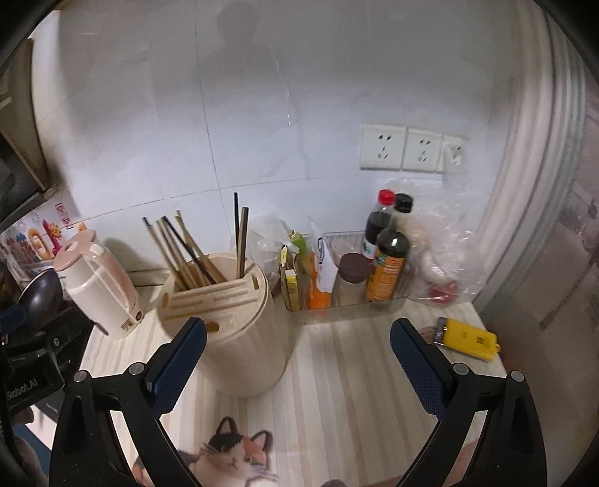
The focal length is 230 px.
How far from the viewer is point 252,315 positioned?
231mm

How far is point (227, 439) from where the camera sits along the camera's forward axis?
10.71 inches

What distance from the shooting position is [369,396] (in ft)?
1.070

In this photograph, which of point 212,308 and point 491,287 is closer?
point 212,308

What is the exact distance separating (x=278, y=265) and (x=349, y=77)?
37.1 cm

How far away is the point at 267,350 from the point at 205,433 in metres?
0.210

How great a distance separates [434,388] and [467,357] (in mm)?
434

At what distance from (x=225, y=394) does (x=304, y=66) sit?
55.4 centimetres

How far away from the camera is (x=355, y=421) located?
0.295m

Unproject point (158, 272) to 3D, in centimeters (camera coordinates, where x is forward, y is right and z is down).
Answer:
(51.0, -35.9, 4.7)

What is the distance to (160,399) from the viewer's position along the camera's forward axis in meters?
0.064

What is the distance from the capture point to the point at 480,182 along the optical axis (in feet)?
1.337

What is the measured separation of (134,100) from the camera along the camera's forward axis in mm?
254

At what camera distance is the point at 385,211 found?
397 mm

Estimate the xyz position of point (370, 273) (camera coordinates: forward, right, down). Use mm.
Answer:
(422, 135, 37)

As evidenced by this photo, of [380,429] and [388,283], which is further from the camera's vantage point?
[388,283]

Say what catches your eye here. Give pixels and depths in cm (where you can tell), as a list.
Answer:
- chopsticks [187, 248]: 27.5 cm
- cream holder [239, 329]: 21.9 cm
- plastic bag [446, 247]: 37.7 cm
- clear tray [347, 309]

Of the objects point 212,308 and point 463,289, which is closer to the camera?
point 212,308
